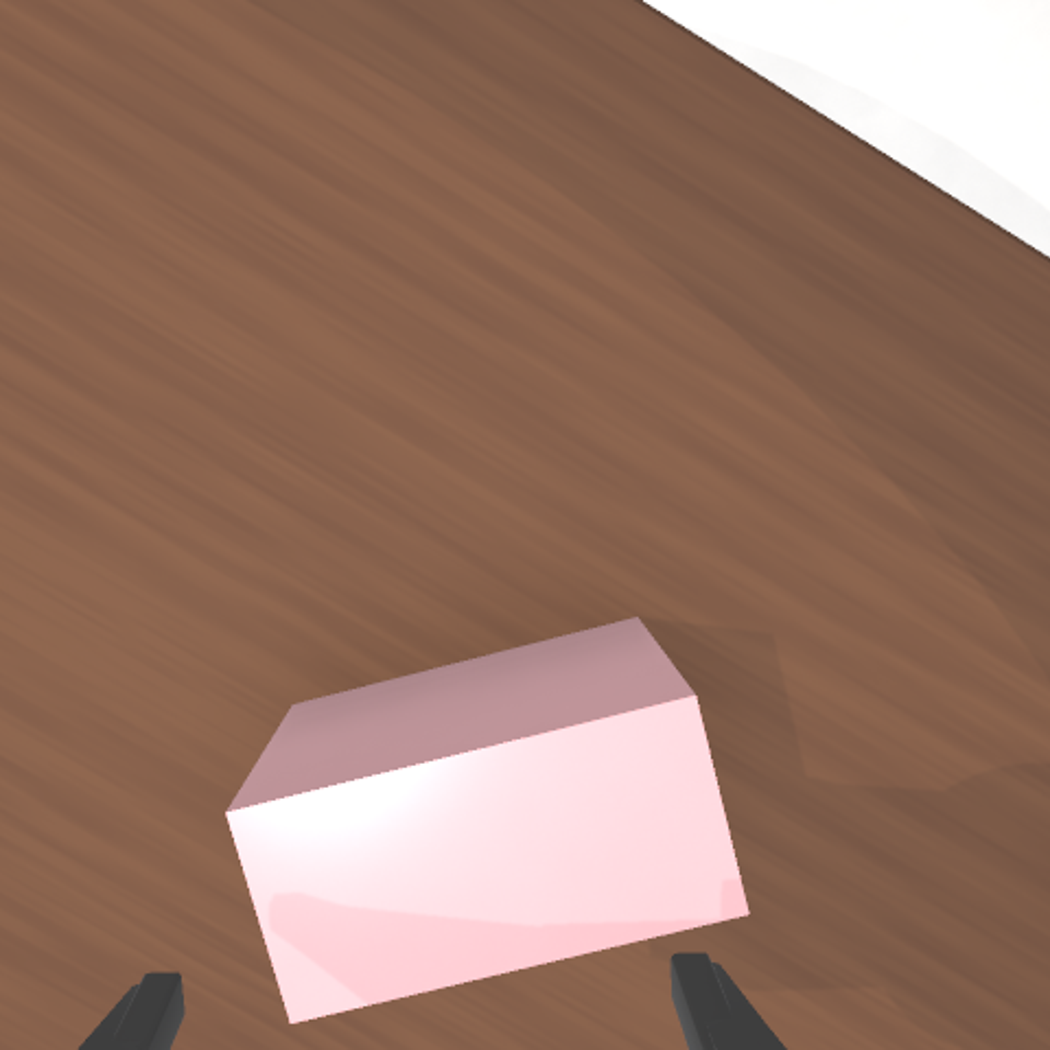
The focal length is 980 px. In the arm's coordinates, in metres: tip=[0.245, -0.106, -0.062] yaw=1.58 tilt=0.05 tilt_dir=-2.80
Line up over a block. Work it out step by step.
Block: pixel (484, 821)
Going straight down, the gripper lands at: (435, 891)
Error right in the image: about 0.010 m
Error up in the image: about 0.015 m
Image right, in the arm's axes = (cos(yaw), sin(yaw)) = (cos(1.58), sin(1.58)) = (-0.009, 1.000)
Image up, in the arm's axes = (-sin(yaw), cos(yaw)) = (-1.000, -0.009)
Move = error right * image right + error up * image up = 0.010 * (-0.009, 1.000) + 0.015 * (-1.000, -0.009) = (-0.015, 0.010) m
Target = tip + move = (0.245, -0.106) + (-0.015, 0.010) = (0.230, -0.096) m
Length of the move = sqrt((-0.015)^2 + 0.010^2) = 0.018 m
Already lined up (within 0.02 m)? 0.018 < 0.02, so yes
